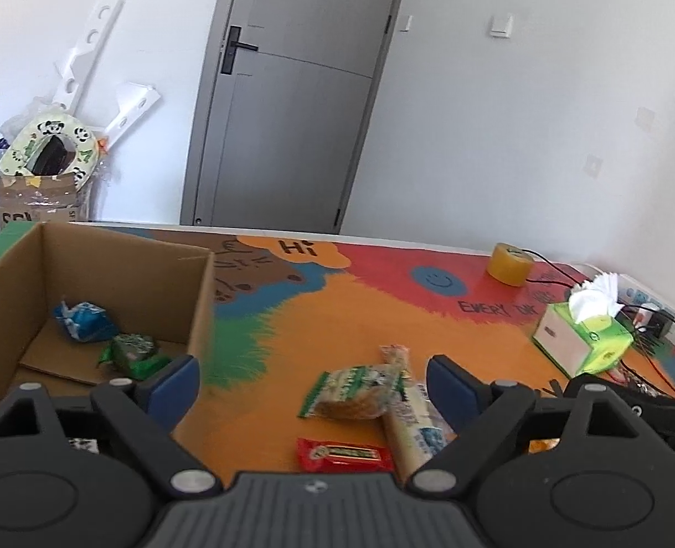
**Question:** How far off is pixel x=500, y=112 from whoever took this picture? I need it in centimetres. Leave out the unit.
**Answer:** 120.4

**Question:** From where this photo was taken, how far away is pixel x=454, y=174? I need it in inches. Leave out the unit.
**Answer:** 55.9

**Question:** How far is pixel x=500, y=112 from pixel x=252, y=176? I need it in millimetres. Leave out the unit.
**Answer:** 1231

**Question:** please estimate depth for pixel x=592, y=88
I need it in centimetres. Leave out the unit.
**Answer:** 86.8

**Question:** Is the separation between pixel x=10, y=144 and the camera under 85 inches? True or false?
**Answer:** True

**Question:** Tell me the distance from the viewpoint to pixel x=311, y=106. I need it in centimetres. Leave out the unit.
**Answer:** 190.0

